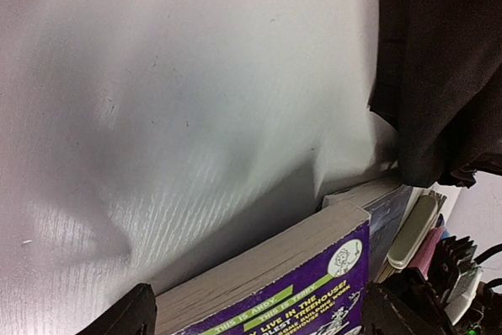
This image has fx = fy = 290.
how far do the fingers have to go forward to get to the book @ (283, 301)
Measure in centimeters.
1.8 centimeters

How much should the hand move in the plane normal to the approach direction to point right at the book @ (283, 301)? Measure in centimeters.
right 0.9 centimeters, then down 2.8 centimeters

